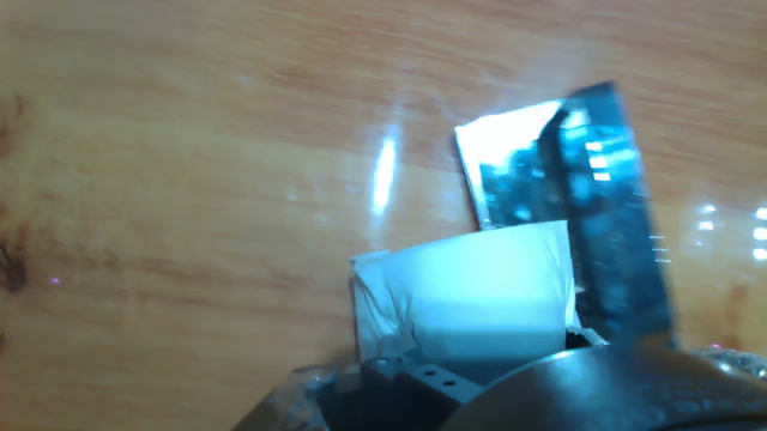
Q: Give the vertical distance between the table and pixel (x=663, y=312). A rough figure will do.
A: 84 millimetres.
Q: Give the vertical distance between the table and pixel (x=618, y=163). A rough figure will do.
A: 86 millimetres.
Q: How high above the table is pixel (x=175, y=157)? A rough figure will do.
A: 0 millimetres.
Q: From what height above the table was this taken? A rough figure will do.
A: 336 millimetres.
